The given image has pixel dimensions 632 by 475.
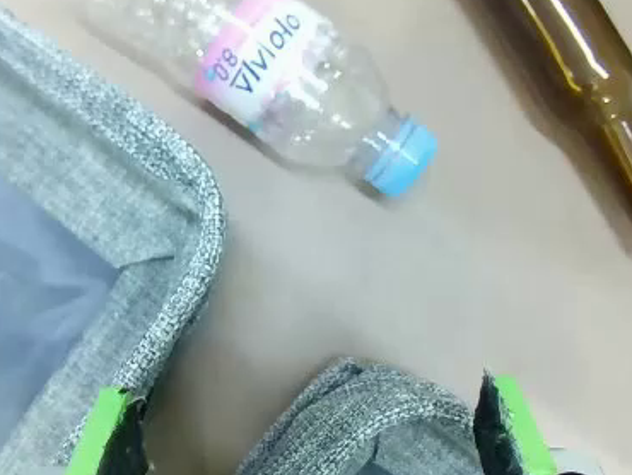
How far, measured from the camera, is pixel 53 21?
258mm

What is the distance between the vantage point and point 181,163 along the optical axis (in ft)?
0.549

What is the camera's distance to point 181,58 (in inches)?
10.51

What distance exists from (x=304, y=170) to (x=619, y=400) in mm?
201

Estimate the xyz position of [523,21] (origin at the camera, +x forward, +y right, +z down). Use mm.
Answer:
(271, 99, -102)

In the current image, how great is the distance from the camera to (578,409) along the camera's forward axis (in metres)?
0.286

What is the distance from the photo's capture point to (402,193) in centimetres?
28.1

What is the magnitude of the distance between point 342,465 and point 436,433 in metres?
0.081

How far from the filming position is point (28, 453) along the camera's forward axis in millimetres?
216

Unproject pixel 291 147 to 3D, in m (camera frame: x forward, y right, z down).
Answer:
(0.270, -0.011, -0.039)

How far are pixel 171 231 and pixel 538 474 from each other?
0.171 meters

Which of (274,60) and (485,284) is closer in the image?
(274,60)

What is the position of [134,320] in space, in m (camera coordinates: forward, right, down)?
(0.230, -0.070, 0.032)

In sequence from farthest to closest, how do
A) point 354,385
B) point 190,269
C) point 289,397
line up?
point 289,397 → point 354,385 → point 190,269

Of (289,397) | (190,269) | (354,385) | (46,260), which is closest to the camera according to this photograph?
(190,269)

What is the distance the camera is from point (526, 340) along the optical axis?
0.284m

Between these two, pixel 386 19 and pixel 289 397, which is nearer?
pixel 289 397

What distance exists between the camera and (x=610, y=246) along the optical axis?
30.0cm

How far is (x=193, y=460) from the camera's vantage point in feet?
0.816

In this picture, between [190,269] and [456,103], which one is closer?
[190,269]

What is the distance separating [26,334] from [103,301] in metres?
0.036

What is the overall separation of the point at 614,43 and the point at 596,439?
0.199 metres

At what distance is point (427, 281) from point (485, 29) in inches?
5.27
